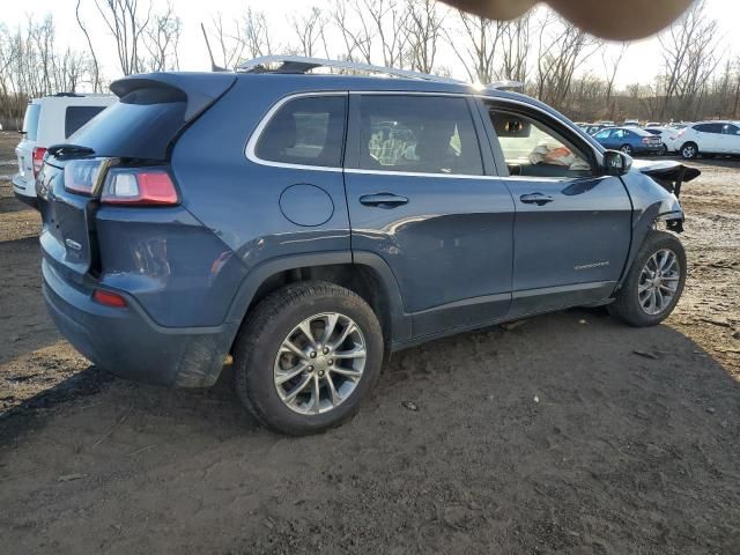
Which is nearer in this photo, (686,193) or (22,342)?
(22,342)

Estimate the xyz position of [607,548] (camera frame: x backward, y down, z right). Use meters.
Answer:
(-2.26, 1.03, 0.90)

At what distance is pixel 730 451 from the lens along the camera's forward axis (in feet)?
9.60

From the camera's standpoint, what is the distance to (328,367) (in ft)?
10.0

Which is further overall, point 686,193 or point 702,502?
point 686,193

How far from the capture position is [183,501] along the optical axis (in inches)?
99.7

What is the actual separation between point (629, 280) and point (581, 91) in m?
51.9

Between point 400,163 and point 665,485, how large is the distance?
202 centimetres

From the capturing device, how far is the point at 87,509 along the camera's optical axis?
2479 mm

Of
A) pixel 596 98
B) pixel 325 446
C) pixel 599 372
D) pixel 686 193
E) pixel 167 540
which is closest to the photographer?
pixel 167 540

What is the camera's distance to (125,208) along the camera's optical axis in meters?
2.57

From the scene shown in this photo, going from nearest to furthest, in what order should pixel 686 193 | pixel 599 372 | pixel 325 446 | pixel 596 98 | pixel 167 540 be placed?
1. pixel 167 540
2. pixel 325 446
3. pixel 599 372
4. pixel 686 193
5. pixel 596 98

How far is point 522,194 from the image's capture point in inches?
144

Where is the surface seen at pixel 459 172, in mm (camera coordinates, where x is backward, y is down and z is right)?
(-3469, -610, 522)

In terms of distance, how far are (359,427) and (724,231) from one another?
26.0ft

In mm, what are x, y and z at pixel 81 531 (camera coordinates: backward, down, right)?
(-2344, 999, -1136)

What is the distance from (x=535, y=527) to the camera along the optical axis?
7.81ft

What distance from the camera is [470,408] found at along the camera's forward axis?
11.0 ft

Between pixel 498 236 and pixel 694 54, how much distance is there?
1932cm

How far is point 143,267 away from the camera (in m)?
2.58

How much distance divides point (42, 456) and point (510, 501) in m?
2.20

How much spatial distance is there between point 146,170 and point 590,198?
287cm

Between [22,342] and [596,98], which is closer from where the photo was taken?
[22,342]
